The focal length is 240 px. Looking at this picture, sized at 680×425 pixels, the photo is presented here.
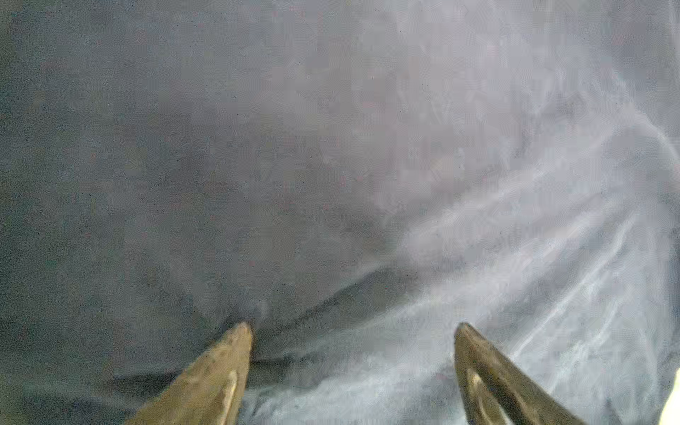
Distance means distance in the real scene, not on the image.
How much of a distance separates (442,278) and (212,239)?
110mm

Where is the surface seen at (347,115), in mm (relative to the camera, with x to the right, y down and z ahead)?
(1, -35, 100)

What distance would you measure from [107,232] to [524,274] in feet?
0.663

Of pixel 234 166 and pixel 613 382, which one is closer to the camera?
pixel 234 166

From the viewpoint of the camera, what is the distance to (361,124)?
4.02 inches

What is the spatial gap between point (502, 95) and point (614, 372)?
0.250 meters

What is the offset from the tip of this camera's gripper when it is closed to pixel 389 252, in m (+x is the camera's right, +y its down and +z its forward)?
(0.021, -0.030, 0.020)

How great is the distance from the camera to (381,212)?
0.110m

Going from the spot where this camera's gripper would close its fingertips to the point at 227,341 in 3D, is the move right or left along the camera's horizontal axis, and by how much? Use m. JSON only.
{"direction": "left", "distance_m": 0.040}

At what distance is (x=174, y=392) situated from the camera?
0.062 meters

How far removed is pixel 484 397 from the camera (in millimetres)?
79

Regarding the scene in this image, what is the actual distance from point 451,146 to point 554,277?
119 millimetres

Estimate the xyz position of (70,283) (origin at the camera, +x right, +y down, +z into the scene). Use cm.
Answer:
(-8.5, 2.3, 7.3)

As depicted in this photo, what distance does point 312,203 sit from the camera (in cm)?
9.9

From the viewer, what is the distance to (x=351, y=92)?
9.9 cm

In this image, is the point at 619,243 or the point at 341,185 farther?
the point at 619,243

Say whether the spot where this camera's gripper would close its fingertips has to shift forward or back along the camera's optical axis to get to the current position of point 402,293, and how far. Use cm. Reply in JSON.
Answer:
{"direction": "forward", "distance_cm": 2.4}

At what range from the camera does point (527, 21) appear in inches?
5.08

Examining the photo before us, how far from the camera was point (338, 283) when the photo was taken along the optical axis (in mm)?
106

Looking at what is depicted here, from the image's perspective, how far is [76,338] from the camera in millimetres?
75

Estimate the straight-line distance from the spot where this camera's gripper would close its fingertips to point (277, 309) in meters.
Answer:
0.030

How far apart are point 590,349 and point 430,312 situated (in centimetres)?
16.2

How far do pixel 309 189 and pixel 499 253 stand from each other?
11.6 centimetres

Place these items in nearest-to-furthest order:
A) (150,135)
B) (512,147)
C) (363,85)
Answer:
1. (150,135)
2. (363,85)
3. (512,147)

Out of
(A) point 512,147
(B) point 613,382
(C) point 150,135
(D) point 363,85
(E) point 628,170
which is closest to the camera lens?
(C) point 150,135

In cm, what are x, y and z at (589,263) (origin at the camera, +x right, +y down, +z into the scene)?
(17.3, 4.0, 17.0)
